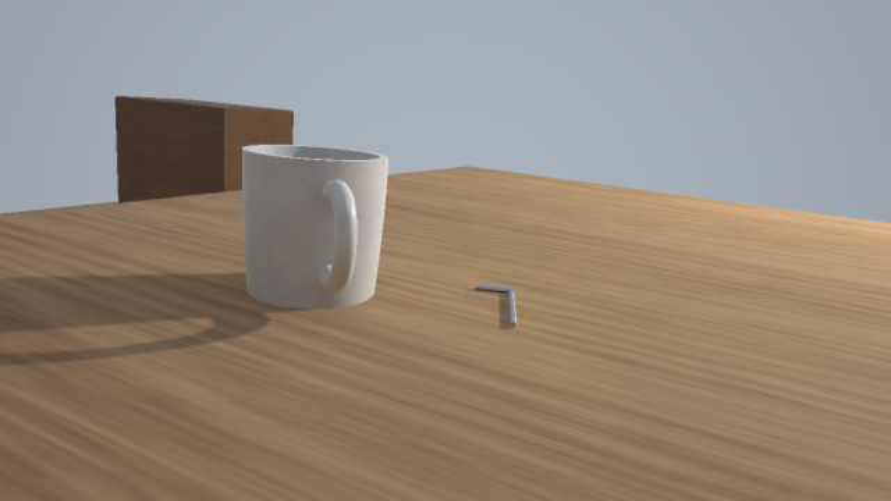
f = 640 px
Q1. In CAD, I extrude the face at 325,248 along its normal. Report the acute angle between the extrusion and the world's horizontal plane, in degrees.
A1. 3

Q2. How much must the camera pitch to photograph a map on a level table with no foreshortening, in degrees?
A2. 77

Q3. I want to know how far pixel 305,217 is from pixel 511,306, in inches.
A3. 4.7

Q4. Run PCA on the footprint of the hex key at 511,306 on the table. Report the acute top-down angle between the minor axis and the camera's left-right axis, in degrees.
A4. 3

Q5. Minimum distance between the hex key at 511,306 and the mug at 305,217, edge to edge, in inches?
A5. 2.4

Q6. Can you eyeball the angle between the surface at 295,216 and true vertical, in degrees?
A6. 2

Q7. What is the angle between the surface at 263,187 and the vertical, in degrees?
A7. 1

